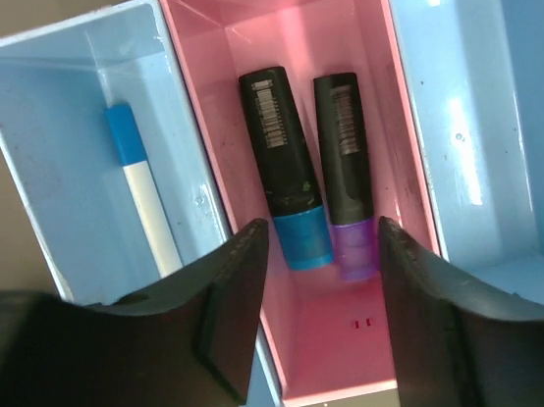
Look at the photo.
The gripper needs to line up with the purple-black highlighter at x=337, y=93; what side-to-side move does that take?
Right 0.3 inches
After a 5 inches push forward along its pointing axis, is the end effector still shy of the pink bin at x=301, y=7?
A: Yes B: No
B
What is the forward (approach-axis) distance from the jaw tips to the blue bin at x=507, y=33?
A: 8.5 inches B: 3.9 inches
B
